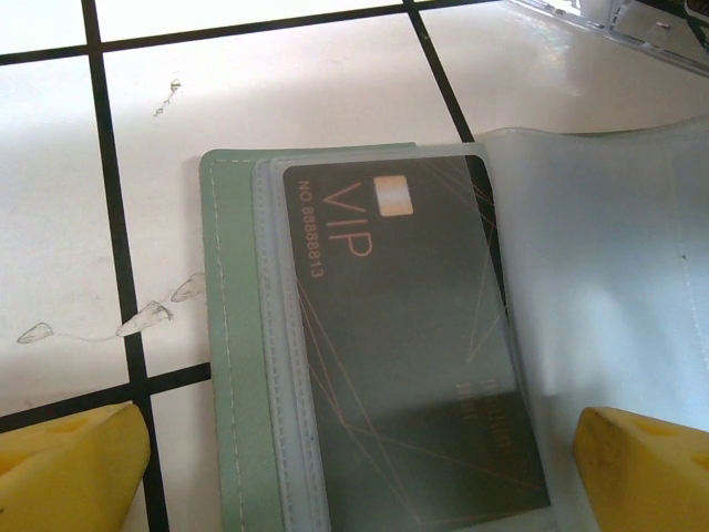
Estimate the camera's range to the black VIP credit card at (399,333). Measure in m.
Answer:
Maybe 0.099 m.
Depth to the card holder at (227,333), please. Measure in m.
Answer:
I'd estimate 0.096 m.
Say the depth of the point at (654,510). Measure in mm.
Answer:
Its depth is about 70 mm.
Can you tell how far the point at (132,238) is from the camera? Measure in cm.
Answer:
About 10.9 cm from the camera.
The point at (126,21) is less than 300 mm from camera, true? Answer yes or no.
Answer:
Yes
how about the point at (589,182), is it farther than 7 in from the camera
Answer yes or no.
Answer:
No
